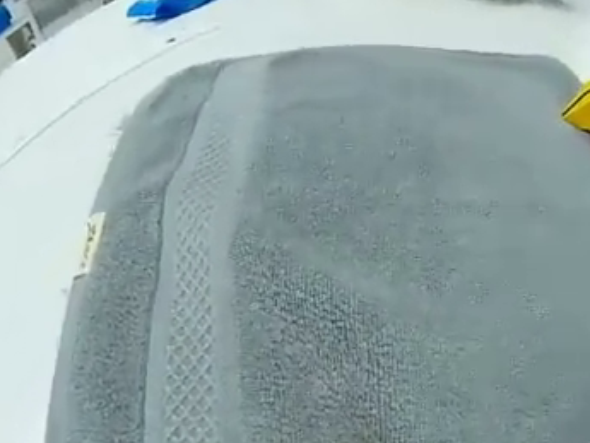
Operator: How much distance separates the camera from the grey towel @ (395, 295)?
Robot: Roughly 13.6 centimeters
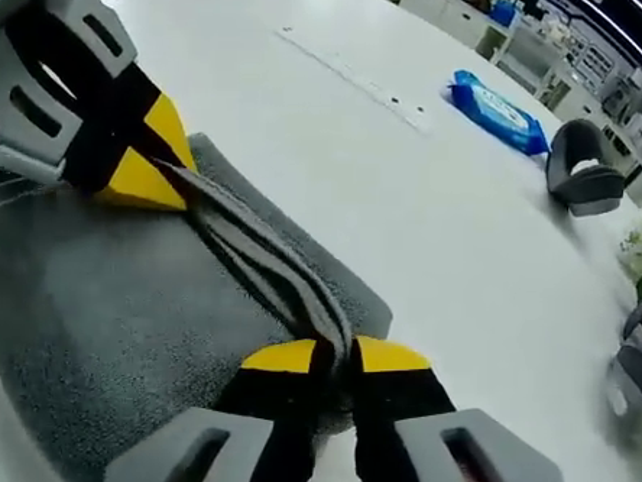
Operator: How much distance separates the camera from the surface at (181, 385)?
Robot: Roughly 10.3 centimeters
